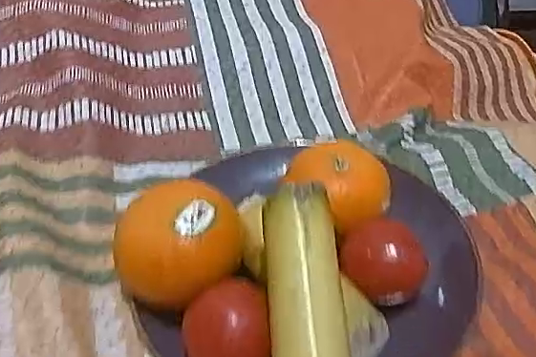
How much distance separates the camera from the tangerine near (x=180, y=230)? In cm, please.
Around 27.5 cm.
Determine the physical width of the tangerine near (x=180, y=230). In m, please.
Around 0.066 m.
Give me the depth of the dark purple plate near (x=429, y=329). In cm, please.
Around 29.5 cm.
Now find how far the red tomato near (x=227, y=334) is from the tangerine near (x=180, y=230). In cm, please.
Around 5.4 cm.
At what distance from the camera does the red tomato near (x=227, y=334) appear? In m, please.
Around 0.260 m.
